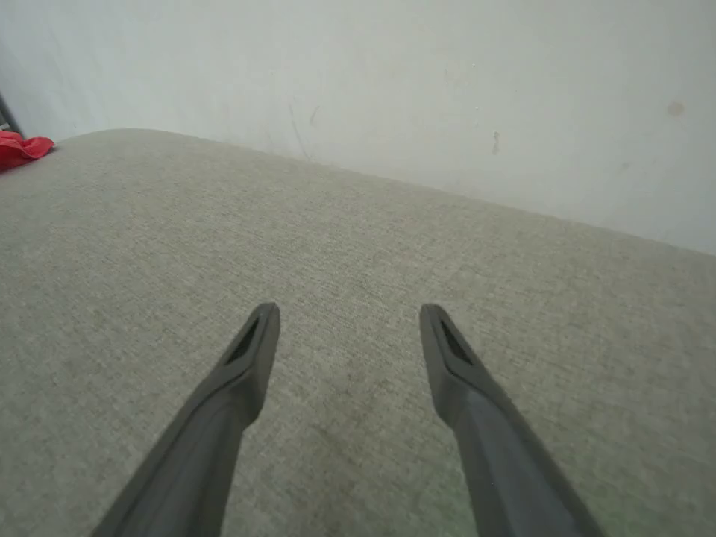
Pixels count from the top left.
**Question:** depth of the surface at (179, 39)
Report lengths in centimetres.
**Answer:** 52.9 cm

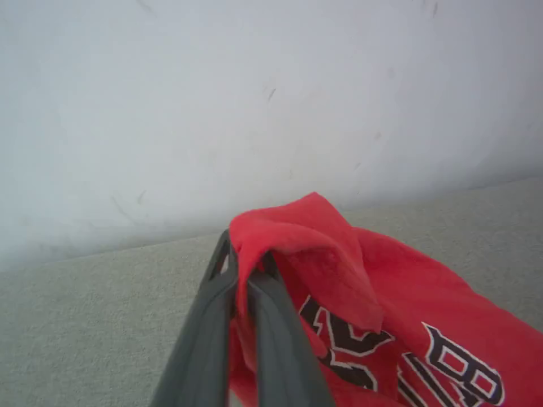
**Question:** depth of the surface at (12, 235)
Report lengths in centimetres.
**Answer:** 40.9 cm

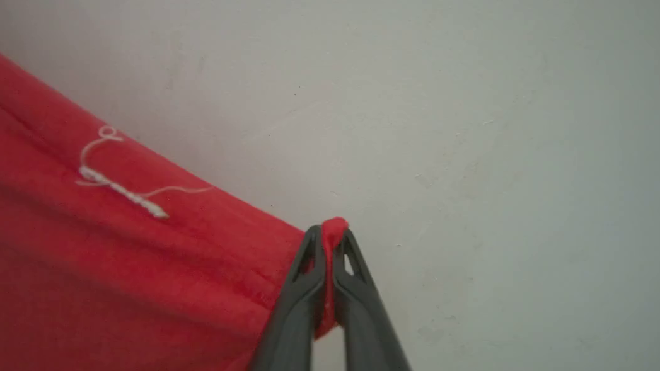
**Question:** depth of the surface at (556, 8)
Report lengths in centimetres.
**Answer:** 20.1 cm

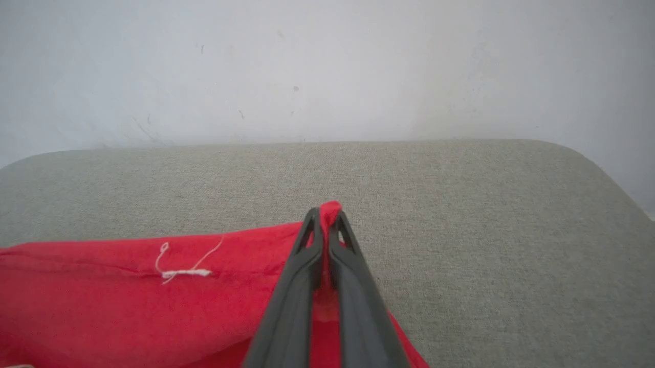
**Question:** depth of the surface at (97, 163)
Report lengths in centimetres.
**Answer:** 41.8 cm

